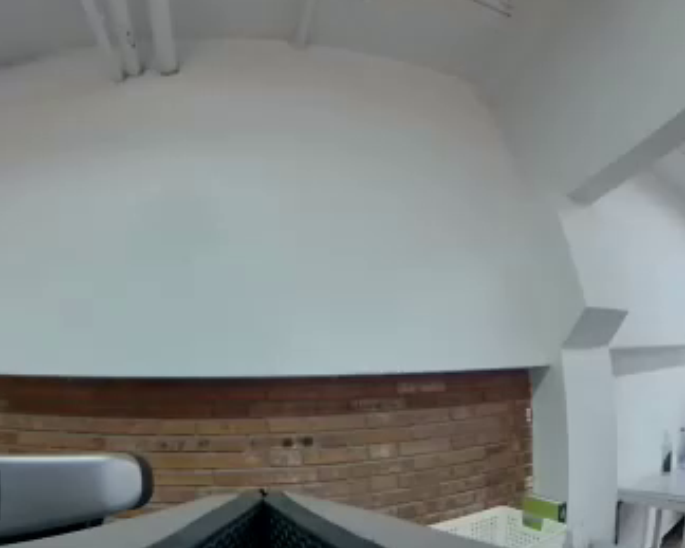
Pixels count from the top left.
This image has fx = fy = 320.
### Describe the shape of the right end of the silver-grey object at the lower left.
Its right end is rounded.

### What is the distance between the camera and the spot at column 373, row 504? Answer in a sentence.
Along the camera's viewing axis, the spot at column 373, row 504 is 99.1 centimetres out.

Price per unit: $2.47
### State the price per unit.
The price per unit is $2.47.

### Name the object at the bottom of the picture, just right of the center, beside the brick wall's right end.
It is a white plastic basket with holes in its sides.

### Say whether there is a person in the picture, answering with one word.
No

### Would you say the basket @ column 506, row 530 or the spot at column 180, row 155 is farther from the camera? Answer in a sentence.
Comparing the basket @ column 506, row 530 with the spot at column 180, row 155, the object at greater depth is the spot at column 180, row 155.

